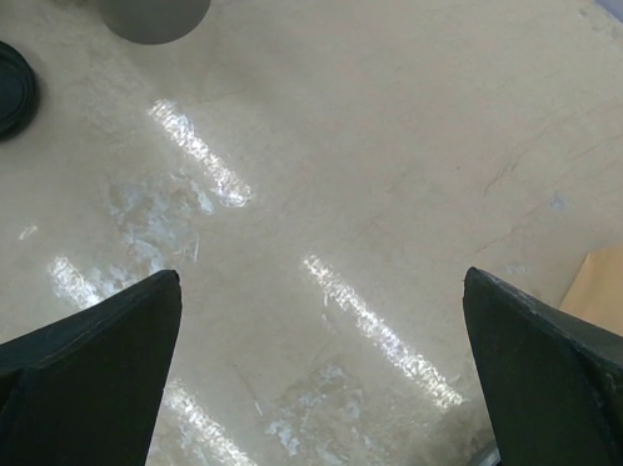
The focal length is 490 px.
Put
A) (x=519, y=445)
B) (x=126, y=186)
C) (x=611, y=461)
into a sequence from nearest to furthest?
(x=611, y=461)
(x=519, y=445)
(x=126, y=186)

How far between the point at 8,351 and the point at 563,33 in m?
0.501

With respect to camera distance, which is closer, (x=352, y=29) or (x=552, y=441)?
(x=552, y=441)

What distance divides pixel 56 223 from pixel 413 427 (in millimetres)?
336

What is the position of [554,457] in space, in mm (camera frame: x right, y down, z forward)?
(45, 42, 90)

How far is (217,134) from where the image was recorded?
42.8cm

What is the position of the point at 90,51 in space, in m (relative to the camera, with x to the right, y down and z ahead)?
(-0.198, -0.163, 0.441)

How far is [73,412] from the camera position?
3.45 inches

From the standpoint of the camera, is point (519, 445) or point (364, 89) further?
point (364, 89)

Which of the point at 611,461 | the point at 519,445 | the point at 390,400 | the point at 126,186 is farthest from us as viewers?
the point at 126,186

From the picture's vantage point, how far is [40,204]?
419 mm

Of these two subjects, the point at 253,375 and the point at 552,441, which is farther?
the point at 253,375

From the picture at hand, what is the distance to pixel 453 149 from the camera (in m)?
0.424

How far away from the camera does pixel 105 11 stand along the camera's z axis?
410 millimetres

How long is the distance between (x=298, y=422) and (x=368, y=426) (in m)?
0.055

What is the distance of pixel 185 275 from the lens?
0.408 metres

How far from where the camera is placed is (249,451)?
1.265 ft

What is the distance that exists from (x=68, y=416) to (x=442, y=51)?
0.435 metres

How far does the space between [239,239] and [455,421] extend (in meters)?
0.227

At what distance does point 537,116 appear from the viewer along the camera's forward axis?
0.428 metres

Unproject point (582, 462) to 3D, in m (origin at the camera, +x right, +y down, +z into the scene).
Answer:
(0.045, 0.038, 0.080)

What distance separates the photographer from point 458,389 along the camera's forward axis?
0.391 meters

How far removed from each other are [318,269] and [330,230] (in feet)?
0.112
